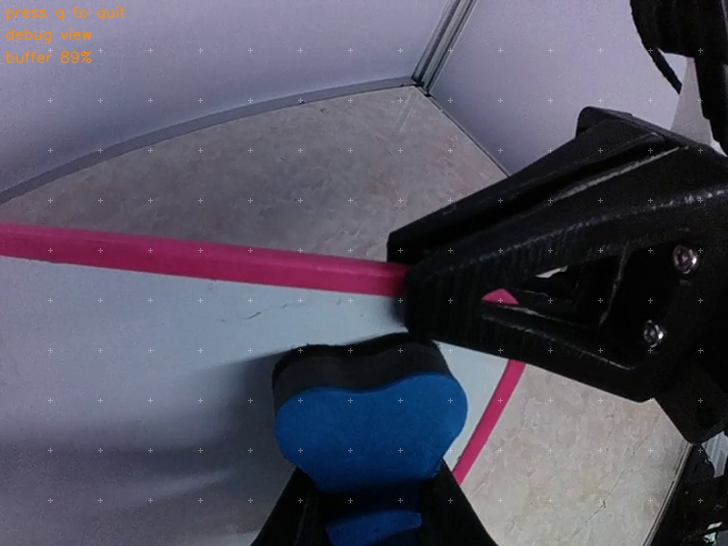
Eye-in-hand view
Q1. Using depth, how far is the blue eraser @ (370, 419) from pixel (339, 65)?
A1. 0.569 meters

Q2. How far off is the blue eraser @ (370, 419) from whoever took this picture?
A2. 0.071 meters

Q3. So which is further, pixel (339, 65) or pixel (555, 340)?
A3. pixel (339, 65)

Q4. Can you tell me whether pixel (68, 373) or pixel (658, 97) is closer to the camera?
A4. pixel (68, 373)

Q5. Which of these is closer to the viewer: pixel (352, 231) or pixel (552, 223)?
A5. pixel (552, 223)

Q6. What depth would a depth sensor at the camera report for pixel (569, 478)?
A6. 0.334 meters

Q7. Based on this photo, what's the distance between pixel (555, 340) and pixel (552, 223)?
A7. 0.028 meters

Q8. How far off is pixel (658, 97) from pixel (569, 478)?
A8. 0.480 meters

